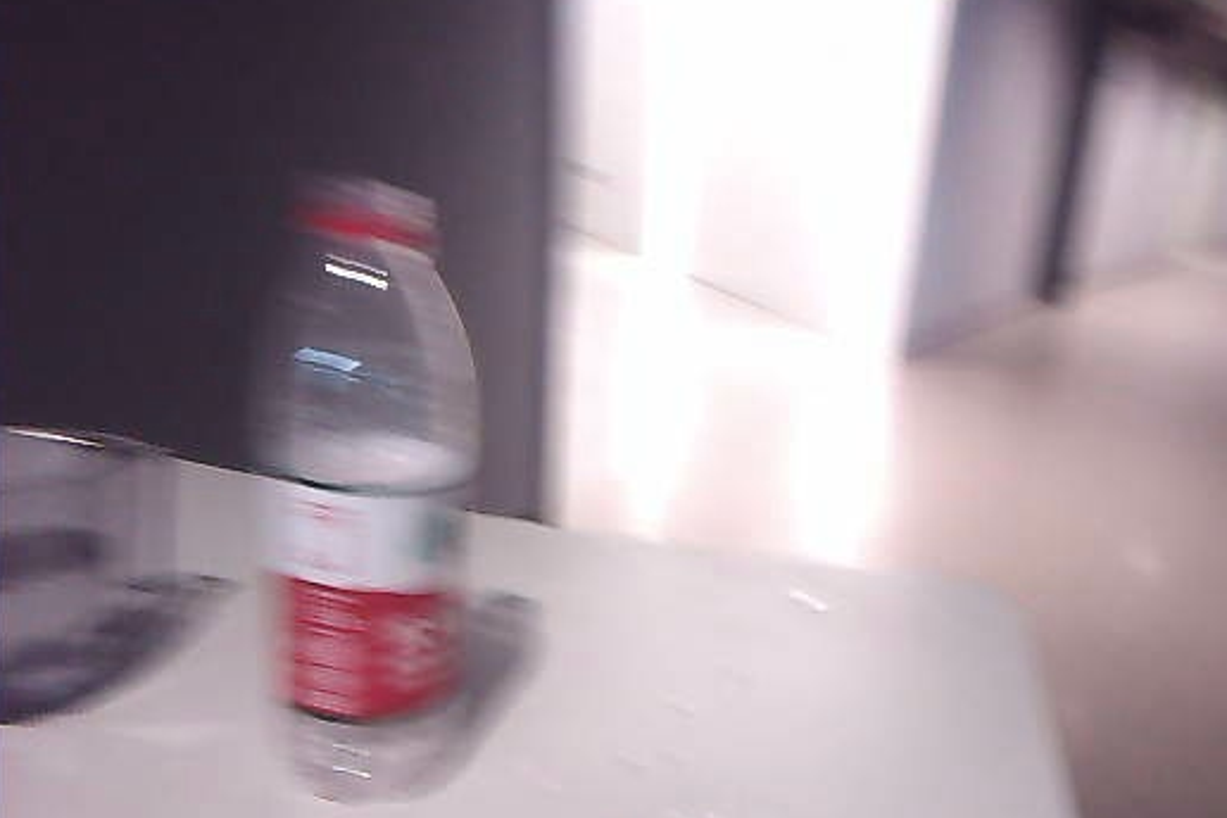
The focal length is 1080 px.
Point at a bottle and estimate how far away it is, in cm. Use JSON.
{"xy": [367, 376], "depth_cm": 37.1}
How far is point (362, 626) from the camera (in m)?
0.39
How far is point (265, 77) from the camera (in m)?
1.78
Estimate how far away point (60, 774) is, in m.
0.41
